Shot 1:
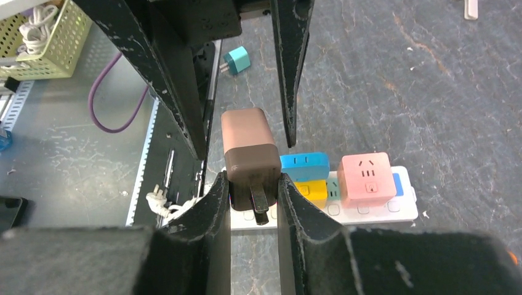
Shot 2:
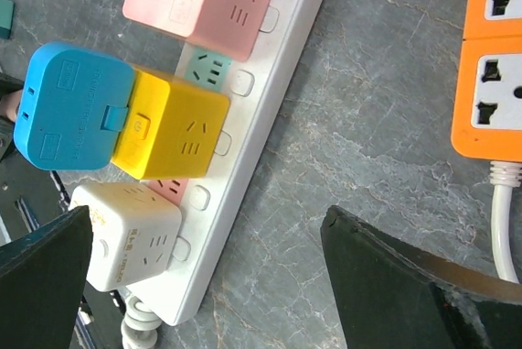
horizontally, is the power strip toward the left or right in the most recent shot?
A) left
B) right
A) left
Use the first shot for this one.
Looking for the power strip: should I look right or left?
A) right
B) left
A) right
